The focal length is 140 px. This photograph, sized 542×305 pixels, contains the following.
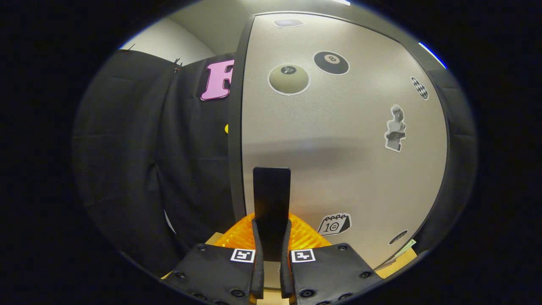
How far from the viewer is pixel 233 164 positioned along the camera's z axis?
15.2cm

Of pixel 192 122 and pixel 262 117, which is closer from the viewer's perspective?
pixel 262 117

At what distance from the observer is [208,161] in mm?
613

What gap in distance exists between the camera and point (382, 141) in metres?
0.116

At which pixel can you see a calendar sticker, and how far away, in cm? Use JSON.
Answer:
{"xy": [334, 224], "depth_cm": 14.2}

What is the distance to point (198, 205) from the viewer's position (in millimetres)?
605

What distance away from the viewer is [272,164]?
0.146 m

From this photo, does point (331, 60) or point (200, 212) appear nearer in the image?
point (331, 60)

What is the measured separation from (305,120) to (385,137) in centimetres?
10.0

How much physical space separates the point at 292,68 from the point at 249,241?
0.198m

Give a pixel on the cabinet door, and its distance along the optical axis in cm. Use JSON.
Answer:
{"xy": [338, 140], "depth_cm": 12.8}

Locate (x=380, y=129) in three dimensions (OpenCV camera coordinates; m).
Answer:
(0.124, -0.033, 0.114)

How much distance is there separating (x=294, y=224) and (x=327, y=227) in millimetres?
74

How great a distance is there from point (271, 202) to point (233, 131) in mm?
97

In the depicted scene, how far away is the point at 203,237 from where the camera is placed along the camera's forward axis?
0.607 m

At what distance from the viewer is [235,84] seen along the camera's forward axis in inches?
5.64

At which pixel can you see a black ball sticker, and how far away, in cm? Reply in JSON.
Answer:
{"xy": [331, 62], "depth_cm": 11.4}

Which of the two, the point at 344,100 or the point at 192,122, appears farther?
the point at 192,122

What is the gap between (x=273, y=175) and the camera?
106 millimetres

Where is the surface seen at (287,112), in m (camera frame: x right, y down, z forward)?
(0.016, -0.052, 0.135)
